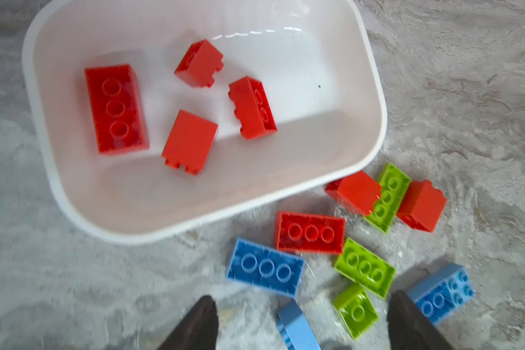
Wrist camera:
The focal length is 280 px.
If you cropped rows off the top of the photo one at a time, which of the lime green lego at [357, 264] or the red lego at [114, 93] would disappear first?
the red lego
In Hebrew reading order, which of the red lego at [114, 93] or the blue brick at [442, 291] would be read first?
the blue brick
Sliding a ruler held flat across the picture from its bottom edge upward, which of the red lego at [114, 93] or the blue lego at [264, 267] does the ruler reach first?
the blue lego
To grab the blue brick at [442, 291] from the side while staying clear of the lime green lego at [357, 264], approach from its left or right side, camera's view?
right
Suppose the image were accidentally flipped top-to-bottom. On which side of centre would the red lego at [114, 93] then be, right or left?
left
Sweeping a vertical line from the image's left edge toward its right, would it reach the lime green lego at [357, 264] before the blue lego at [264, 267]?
no
